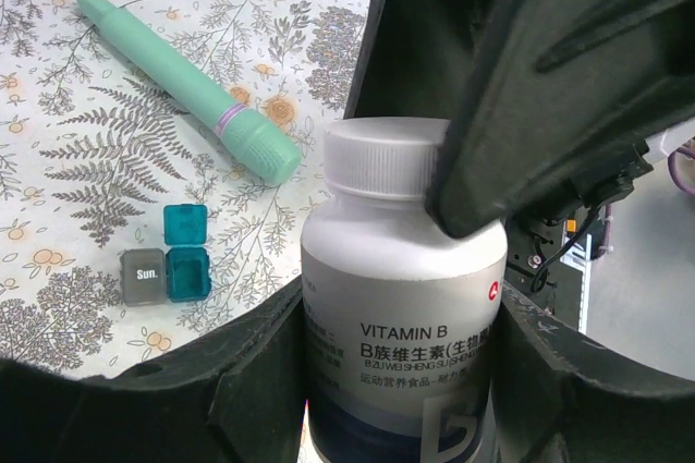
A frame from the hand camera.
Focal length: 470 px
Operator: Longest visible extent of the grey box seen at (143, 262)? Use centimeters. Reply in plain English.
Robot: 4.0 centimeters or so.
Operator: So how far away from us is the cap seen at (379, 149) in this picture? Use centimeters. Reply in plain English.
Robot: Roughly 9.2 centimeters from the viewpoint.
